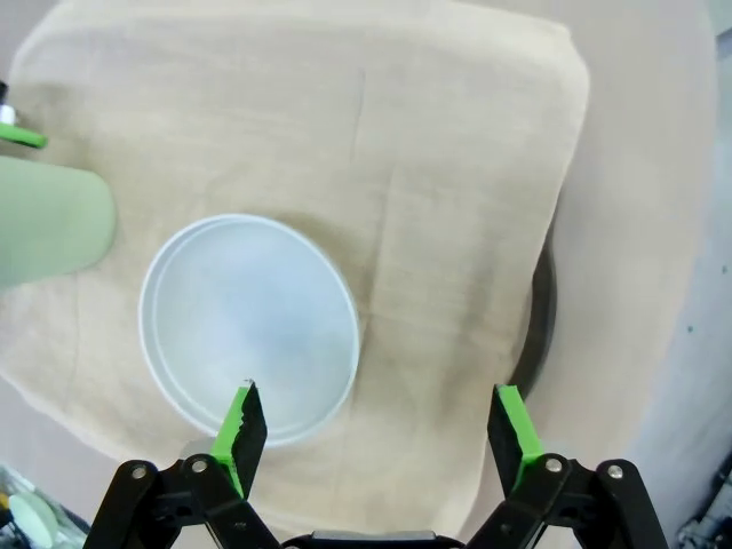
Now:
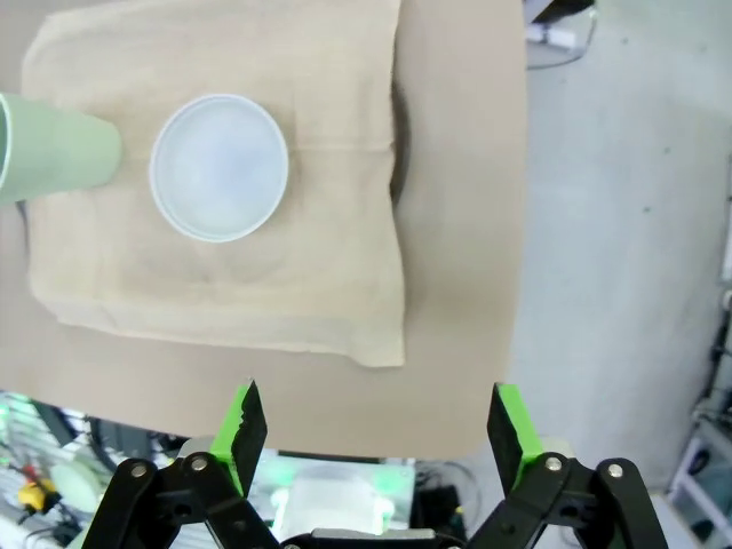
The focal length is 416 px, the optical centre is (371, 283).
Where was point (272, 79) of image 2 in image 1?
[356, 189]
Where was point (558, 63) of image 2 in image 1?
hidden
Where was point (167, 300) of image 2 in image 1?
[154, 451]
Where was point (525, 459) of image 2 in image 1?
on the gripper
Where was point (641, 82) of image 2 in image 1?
[713, 194]
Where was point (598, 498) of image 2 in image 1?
on the gripper
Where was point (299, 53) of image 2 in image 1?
[407, 158]
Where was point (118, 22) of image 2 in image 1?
[138, 29]
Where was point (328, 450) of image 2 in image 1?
out of view
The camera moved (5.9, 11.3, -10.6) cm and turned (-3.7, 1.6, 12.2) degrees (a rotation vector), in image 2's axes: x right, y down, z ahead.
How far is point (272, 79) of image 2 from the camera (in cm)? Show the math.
In image 1: (356, 189)
Lens distortion: too large to triangulate
Estimated depth: about 31.9 cm
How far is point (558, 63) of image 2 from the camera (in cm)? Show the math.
In image 1: hidden, so can't triangulate
Estimated depth: about 112.1 cm
